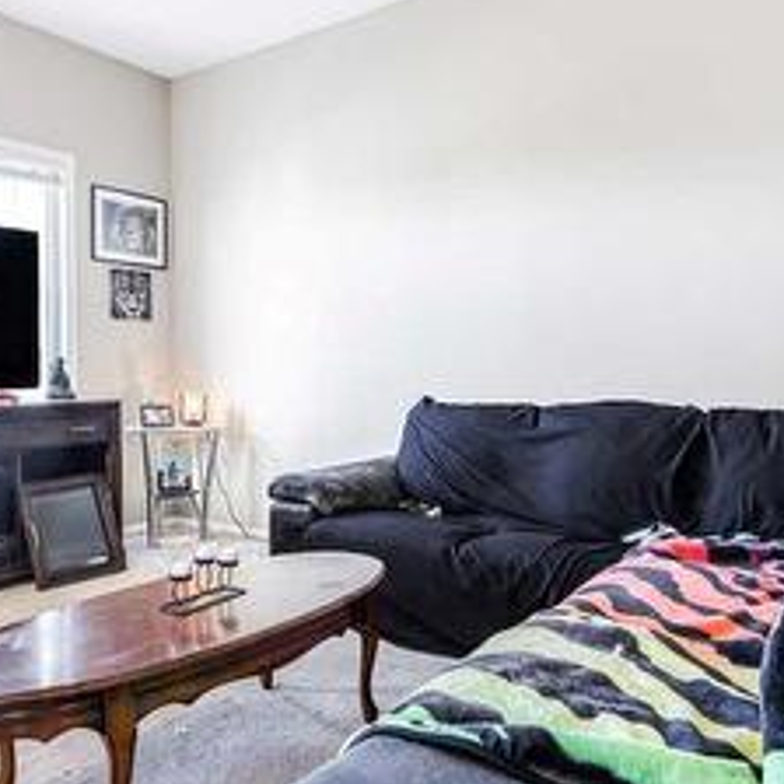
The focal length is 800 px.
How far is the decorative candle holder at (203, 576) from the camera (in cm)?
211.3
